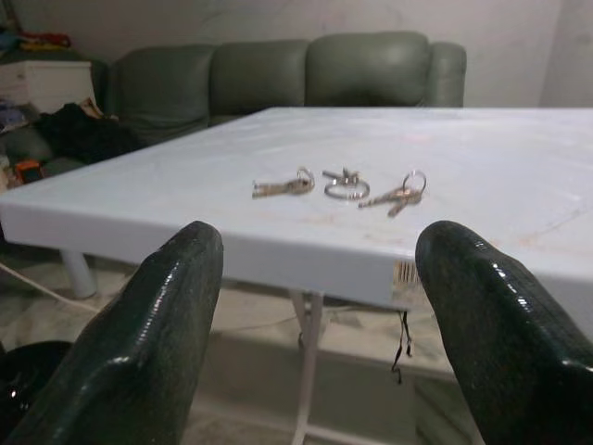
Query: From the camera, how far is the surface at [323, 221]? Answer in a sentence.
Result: Seen from the camera, the surface at [323, 221] lies at a depth of 278 mm.
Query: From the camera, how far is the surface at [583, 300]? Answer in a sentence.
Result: Seen from the camera, the surface at [583, 300] lies at a depth of 204 mm.
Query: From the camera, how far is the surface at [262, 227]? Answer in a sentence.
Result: Seen from the camera, the surface at [262, 227] lies at a depth of 269 mm.
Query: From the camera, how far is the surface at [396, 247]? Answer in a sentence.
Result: Seen from the camera, the surface at [396, 247] lies at a depth of 231 mm.
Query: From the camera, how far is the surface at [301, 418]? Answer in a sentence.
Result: Seen from the camera, the surface at [301, 418] lies at a depth of 754 mm.
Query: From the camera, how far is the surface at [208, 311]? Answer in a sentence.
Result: Seen from the camera, the surface at [208, 311] lies at a depth of 86 mm.
